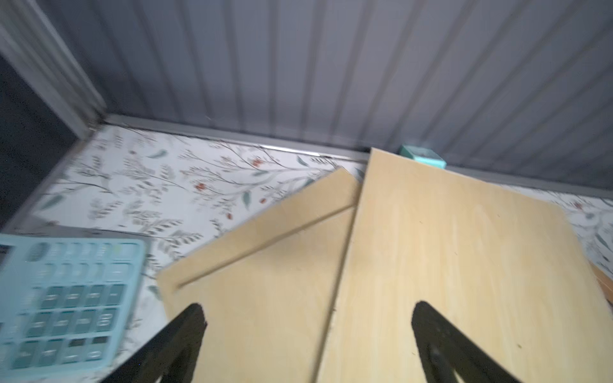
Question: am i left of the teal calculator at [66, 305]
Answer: no

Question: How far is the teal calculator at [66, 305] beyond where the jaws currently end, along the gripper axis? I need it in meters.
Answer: 0.082 m

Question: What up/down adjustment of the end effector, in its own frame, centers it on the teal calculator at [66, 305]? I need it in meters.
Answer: down 0.105 m

